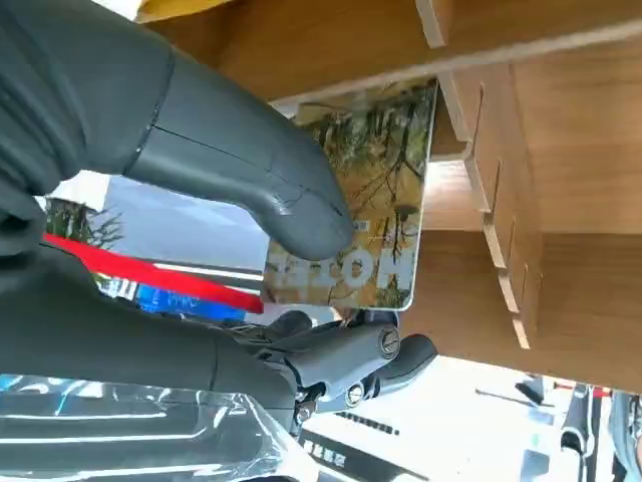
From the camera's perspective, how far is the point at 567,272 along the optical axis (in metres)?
0.20

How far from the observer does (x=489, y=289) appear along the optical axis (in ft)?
0.72

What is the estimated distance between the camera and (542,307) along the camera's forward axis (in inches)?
7.85

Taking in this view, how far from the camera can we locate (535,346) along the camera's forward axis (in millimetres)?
193

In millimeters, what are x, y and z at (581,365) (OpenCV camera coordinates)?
(111, 53, 178)

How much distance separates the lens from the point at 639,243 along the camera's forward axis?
0.19 meters

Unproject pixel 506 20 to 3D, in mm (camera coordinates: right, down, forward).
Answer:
(43, -51, 97)

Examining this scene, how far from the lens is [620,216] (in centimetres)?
18.5

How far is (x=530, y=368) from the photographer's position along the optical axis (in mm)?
190

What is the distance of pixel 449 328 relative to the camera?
0.22m

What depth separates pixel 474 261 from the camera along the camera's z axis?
23.3 centimetres

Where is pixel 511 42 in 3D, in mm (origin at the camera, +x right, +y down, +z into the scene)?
(43, -45, 96)

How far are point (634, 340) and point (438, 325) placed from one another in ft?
0.29
